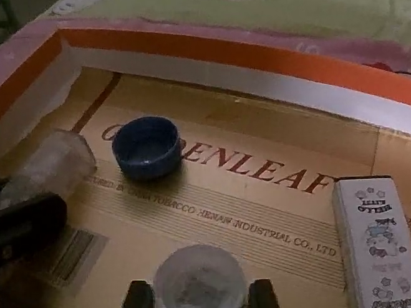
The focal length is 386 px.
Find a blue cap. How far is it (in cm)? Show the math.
Position in the image: (145, 148)
Edge pixels: (115, 161), (180, 137)
Apparent span = sqrt((180 - 115)^2 + (161 - 137)^2) = 69 px
Physical span: about 3.0 cm
Depth = focal length * physical span / apparent span = 386 * 3.0 / 69 = 16.8 cm
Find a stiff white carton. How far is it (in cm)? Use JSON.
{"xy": [389, 276], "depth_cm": 11.3}
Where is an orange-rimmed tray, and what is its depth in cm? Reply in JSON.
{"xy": [365, 102], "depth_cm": 16.1}
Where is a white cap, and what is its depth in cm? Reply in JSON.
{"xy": [200, 285], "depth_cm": 12.0}
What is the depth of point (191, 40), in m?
0.179
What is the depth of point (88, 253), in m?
0.149
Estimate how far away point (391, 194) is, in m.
0.133
